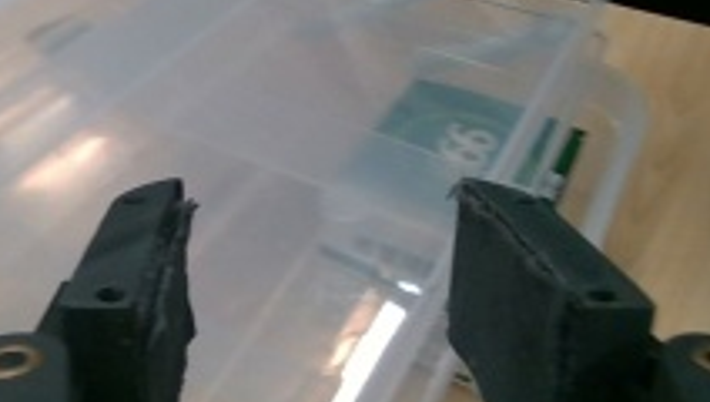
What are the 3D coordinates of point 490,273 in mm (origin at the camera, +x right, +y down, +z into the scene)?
(16, 9, 94)

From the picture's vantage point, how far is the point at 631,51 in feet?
1.68

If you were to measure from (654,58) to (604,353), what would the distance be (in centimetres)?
47.5

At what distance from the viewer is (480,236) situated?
9.7cm

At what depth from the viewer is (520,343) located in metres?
0.09

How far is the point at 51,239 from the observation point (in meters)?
0.34

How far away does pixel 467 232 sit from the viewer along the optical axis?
0.10 metres

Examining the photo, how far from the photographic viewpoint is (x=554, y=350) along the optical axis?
3.05 inches

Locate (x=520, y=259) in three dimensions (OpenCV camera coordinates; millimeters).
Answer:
(18, 7, 86)

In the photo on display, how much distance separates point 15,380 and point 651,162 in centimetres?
41.0

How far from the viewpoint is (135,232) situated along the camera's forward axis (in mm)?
85

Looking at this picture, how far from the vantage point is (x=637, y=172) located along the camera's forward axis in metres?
0.42

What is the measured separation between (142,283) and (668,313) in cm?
31.5

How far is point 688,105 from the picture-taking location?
0.47 metres

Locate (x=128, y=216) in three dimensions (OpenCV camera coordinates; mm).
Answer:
(-29, 2, 90)
